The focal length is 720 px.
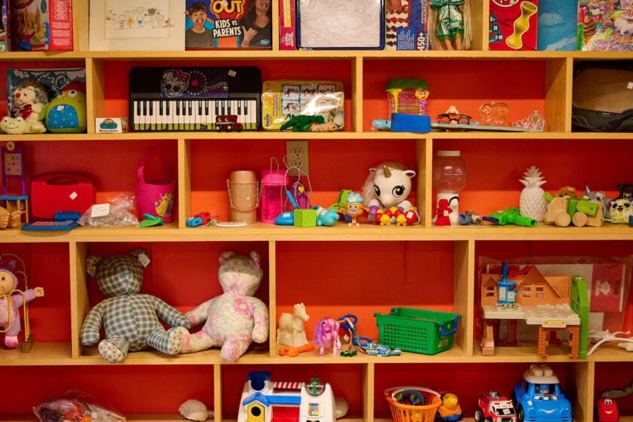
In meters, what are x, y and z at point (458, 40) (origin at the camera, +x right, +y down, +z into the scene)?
(0.63, -0.76, 3.25)

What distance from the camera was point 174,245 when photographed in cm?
341

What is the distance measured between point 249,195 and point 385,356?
3.10 feet

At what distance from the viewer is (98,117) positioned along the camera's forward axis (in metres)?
3.25

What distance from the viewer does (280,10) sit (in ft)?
10.4

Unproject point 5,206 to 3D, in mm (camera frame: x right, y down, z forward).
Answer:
(-1469, -22, 3376)

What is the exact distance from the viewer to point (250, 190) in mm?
3302

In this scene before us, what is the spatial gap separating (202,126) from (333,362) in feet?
3.96

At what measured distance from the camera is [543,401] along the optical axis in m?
3.25

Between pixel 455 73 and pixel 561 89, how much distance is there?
47 cm

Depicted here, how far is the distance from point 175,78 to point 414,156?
1.17 metres

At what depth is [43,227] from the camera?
3.06m

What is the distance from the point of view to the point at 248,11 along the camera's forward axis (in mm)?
3256

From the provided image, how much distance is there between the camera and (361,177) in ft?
11.3

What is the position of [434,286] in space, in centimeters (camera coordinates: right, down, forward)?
(57, 36, 348)

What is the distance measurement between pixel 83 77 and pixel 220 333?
134cm

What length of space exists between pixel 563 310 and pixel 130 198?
2.01m

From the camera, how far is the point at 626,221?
3.33 metres
